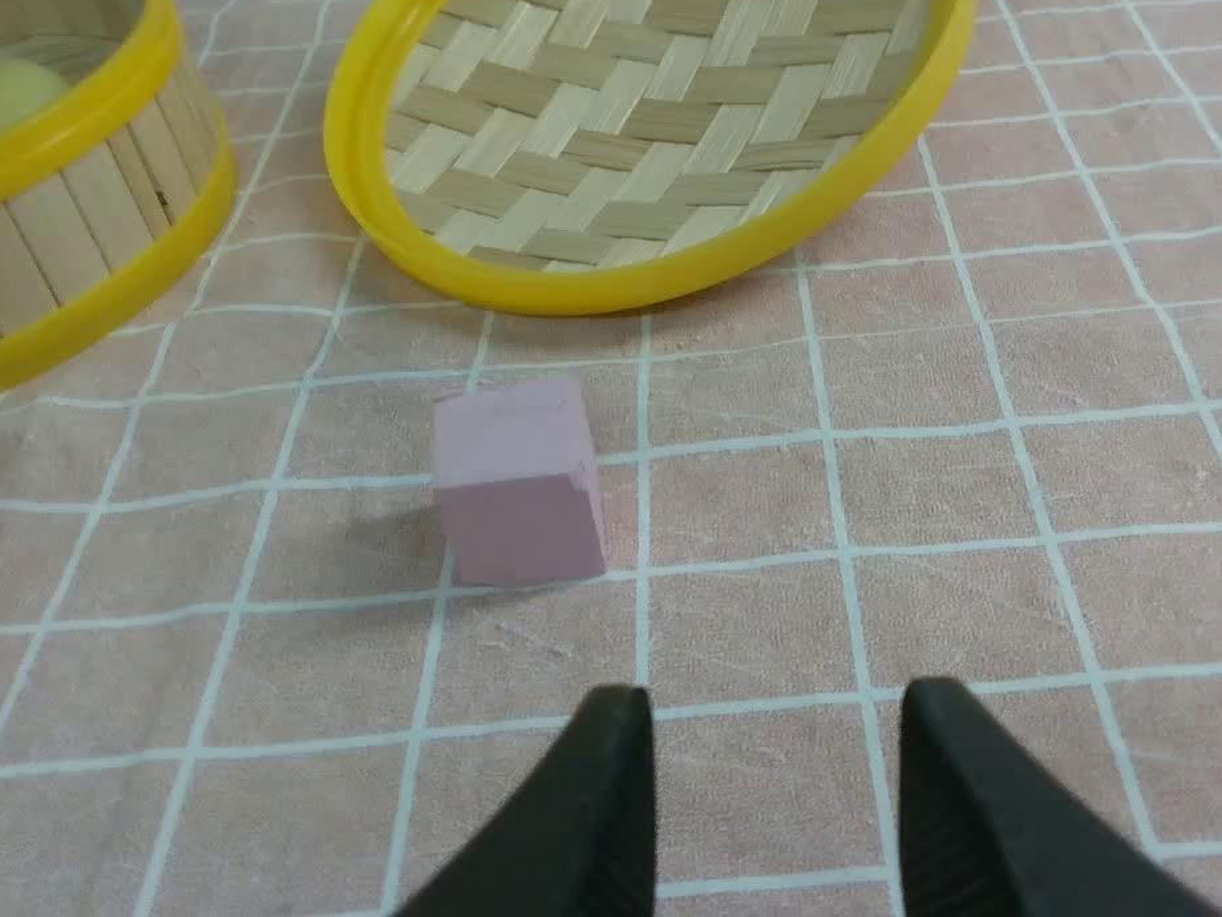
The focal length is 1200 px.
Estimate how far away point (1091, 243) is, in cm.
36.7
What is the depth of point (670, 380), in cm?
33.6
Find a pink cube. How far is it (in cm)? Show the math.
Location: (516, 447)
Endpoints: (503, 388), (530, 583)
Size in pixels = sqrt((530 - 503)^2 + (583 - 388)^2) = 197 px
Physical size: about 4.6 cm
Depth = focal length * physical size / size in pixels = 1200 * 4.6 / 197 = 28.0 cm
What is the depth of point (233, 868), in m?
0.24
